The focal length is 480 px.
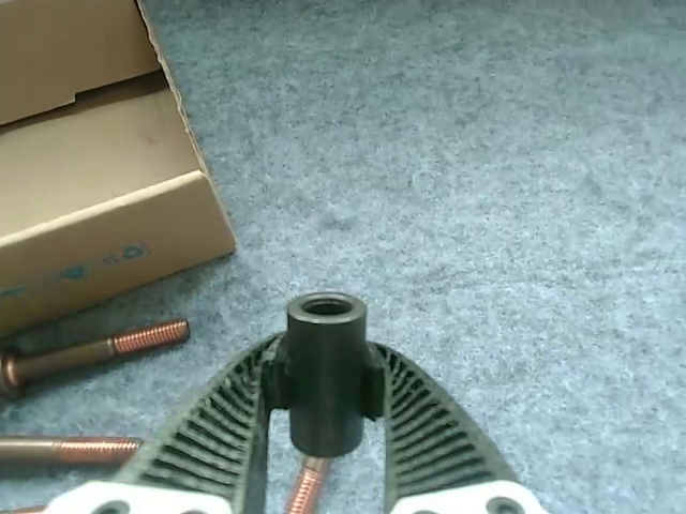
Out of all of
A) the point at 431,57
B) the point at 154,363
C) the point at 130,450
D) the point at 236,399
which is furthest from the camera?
the point at 431,57

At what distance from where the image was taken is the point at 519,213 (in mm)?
230

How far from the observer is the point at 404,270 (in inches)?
8.47

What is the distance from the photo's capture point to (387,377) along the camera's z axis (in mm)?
113

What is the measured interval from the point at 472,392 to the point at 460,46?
21.2 cm

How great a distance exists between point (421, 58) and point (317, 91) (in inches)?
2.65

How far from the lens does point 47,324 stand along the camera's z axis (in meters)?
0.204

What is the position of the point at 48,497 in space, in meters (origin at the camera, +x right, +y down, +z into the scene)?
(-0.109, 0.085, 0.170)

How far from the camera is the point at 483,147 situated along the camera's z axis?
25.3 cm

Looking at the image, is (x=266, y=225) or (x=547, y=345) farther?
(x=266, y=225)

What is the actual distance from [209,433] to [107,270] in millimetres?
131

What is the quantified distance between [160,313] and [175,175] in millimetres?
76

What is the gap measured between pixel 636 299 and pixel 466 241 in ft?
0.244

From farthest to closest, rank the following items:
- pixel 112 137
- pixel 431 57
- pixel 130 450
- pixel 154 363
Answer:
pixel 431 57
pixel 112 137
pixel 154 363
pixel 130 450

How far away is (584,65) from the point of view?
285 mm

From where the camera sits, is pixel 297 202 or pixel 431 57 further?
pixel 431 57

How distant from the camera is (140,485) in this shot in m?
0.076

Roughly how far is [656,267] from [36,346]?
26.6 centimetres

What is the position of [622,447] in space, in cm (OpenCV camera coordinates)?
(9.7, 6.9, 17.6)

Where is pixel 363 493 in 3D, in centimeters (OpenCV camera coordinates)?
(0.3, 8.3, 17.0)

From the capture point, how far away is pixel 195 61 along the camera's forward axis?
29.3 centimetres

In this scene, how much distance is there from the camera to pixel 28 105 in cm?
25.6

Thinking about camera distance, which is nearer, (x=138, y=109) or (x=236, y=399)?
(x=236, y=399)
